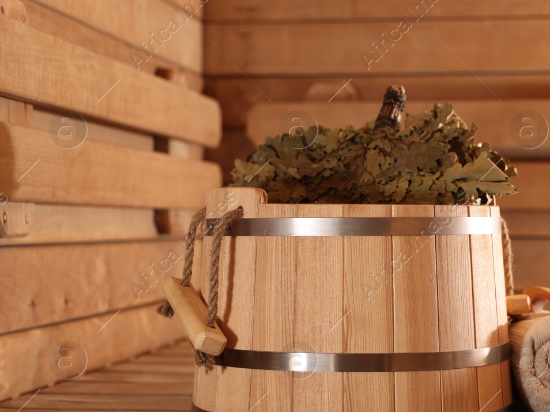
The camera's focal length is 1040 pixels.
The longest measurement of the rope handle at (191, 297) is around 6.1 in.
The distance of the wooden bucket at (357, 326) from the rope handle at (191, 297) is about 7.6 in.
